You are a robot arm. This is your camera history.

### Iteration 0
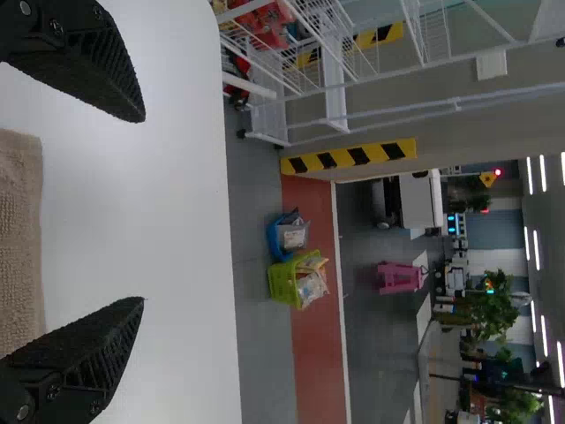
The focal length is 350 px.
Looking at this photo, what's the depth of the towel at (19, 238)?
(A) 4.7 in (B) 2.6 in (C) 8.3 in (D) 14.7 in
(C)

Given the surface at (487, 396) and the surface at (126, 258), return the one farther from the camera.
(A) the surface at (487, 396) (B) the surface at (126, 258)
(A)


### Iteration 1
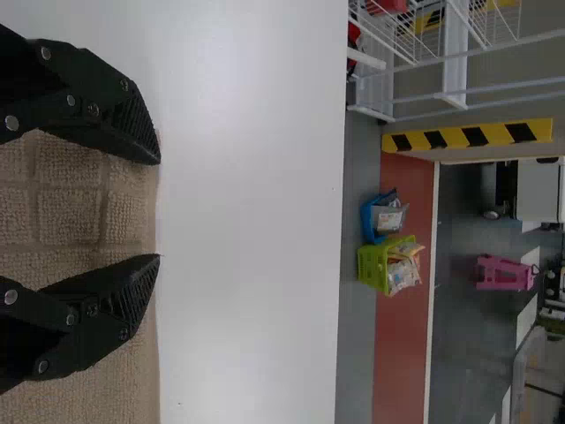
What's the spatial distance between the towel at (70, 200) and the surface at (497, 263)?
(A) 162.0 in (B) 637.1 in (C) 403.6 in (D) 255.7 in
(A)

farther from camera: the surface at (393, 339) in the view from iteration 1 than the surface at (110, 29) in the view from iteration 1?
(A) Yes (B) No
(A)

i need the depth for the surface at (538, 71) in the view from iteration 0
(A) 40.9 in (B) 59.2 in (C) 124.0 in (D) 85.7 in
(B)

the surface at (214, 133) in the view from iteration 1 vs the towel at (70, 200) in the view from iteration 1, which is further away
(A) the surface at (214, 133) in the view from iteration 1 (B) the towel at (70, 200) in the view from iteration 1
(A)

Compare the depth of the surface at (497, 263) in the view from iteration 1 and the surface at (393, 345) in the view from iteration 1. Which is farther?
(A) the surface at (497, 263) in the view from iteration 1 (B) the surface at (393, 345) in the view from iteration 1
(A)

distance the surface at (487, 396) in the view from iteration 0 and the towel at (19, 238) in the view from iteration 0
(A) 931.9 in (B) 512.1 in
(B)

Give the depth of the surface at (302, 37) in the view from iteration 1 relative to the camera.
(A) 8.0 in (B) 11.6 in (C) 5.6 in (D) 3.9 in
(B)

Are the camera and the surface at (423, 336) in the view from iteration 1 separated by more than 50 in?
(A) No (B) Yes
(B)

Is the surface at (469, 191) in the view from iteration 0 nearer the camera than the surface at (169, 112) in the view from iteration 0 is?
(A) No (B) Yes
(A)

